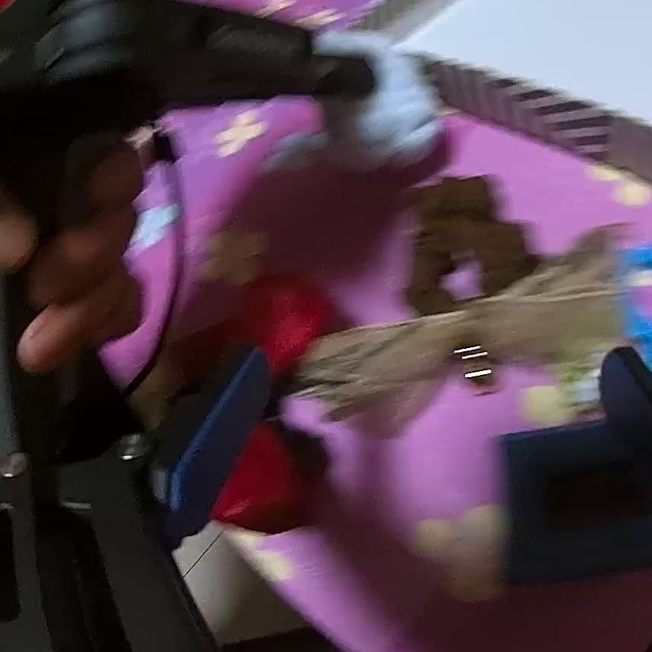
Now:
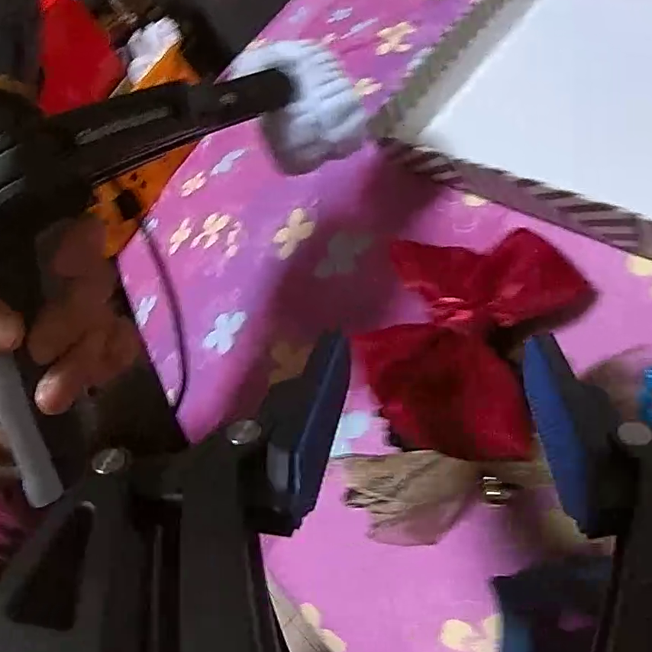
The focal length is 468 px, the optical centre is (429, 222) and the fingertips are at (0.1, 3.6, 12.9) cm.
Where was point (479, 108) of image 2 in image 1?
[443, 39]
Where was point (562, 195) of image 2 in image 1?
[541, 94]
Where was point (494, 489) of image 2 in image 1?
[476, 366]
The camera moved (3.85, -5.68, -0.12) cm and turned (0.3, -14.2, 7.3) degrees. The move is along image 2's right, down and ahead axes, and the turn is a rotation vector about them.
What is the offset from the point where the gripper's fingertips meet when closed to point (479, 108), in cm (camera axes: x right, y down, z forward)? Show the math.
Match in image 1: (443, 39)
Lens distortion: too large to triangulate
Estimated depth ≈ 30.9 cm
Right of the camera ≈ 3.4 cm
Down from the camera ≈ -7.7 cm
From the fingertips = (right, down, depth) − fingertips = (3.4, -7.7, 30.9) − (0.1, 3.6, 12.9) = (3.3, -11.3, 18.0) cm
Between the fingers? no
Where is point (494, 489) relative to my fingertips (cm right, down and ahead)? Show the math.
Match in image 1: (476, 366)
Lens distortion: too large to triangulate
Estimated depth ≈ 15.5 cm
Right of the camera ≈ 2.5 cm
Down from the camera ≈ 10.1 cm
From the fingertips = (right, down, depth) − fingertips = (2.5, 10.1, 15.5) − (0.1, 3.6, 12.9) = (2.4, 6.5, 2.6) cm
Between the fingers? no
